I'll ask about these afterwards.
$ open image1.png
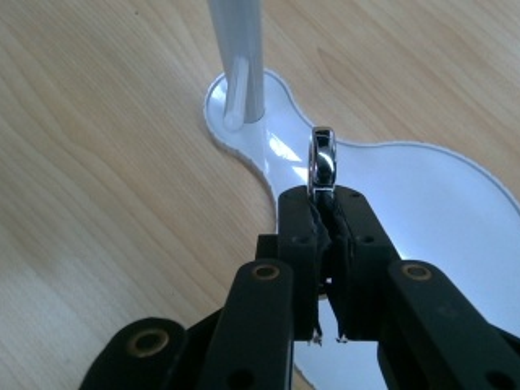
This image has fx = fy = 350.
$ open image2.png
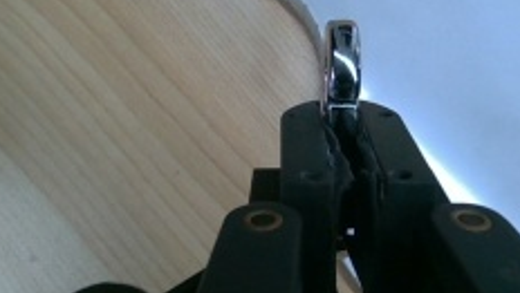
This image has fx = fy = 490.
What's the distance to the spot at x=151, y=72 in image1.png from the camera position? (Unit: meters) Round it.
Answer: 0.25
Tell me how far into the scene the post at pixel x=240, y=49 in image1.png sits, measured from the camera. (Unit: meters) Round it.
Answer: 0.15
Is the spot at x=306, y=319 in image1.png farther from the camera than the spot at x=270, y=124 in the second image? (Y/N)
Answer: N
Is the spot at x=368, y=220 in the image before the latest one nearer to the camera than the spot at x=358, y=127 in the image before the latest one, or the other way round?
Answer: spot at x=368, y=220 in the image before the latest one
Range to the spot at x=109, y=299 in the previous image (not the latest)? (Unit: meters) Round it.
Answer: 0.22
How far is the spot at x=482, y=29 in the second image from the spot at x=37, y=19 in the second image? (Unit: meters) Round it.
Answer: 0.21
